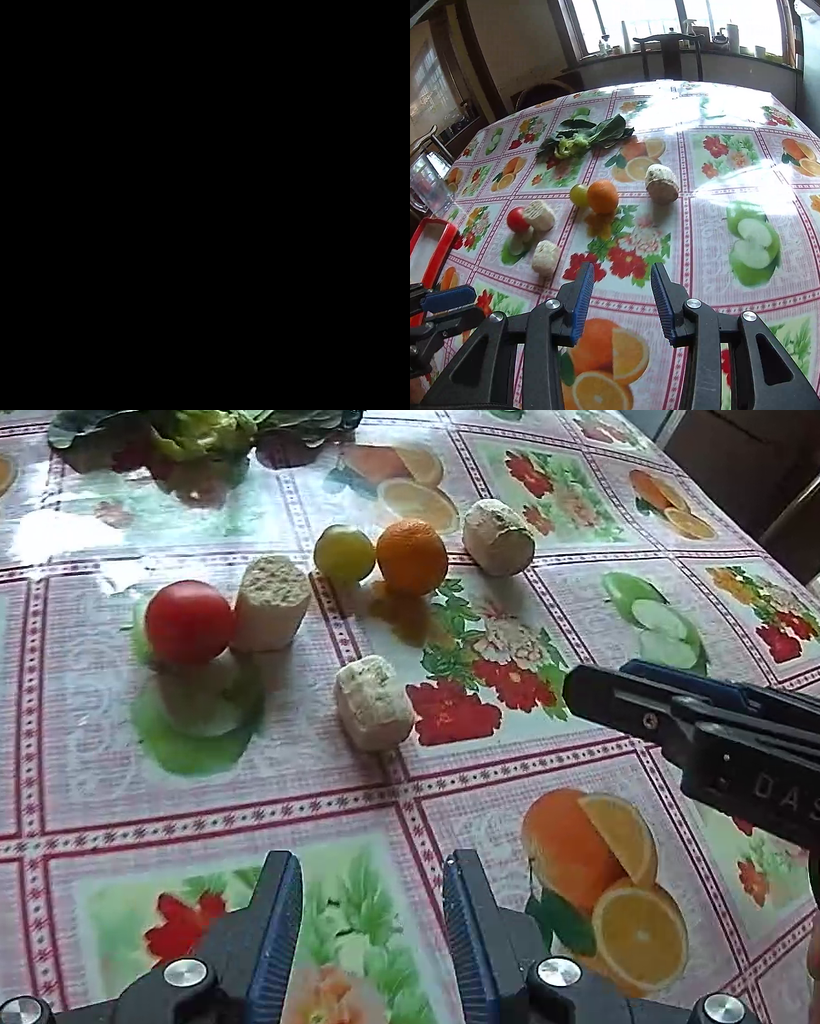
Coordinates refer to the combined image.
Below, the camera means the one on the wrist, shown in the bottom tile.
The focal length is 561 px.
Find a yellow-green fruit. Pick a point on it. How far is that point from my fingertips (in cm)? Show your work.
Where the fingertips would meet: at (369, 867), depth ≈ 13.1 cm
Yellow-green fruit: at (343, 553), depth ≈ 23.4 cm
Forward = object depth - fingertip depth = 23.4 - 13.1 = 10.3 cm
Right of the fingertips ≈ -1.1 cm
Down from the fingertips ≈ -10.8 cm
Distance = √(forward² + right² + down²) = √(10.3² + (-1.1)² + (-10.8)²) = 15.0 cm
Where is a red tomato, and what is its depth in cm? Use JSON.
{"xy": [187, 621], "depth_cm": 18.2}
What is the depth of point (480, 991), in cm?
7.8
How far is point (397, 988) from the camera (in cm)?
15.3
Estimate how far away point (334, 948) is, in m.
0.16
